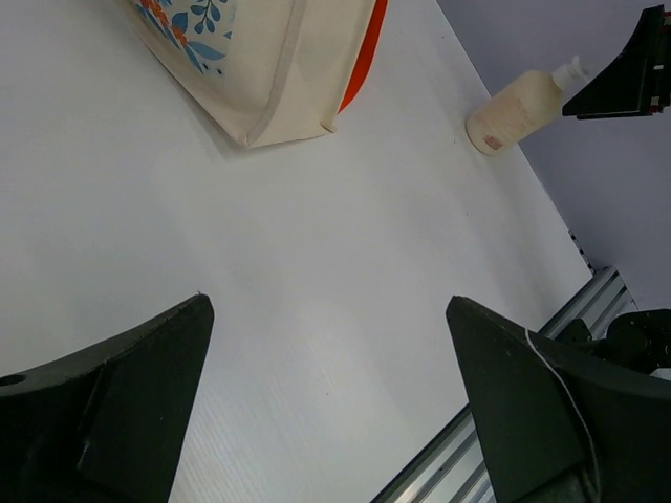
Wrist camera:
1. Where along the depth axis is point [380, 262], counting from the camera in centimeters? Tell me briefly.
The depth is 44.4cm.
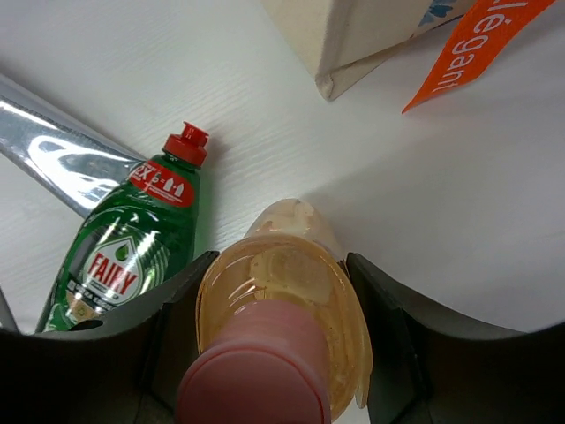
2. Where along the depth axis is point [294, 391], counting from the camera in centimeters? Tell me briefly.
The depth is 7.3cm.
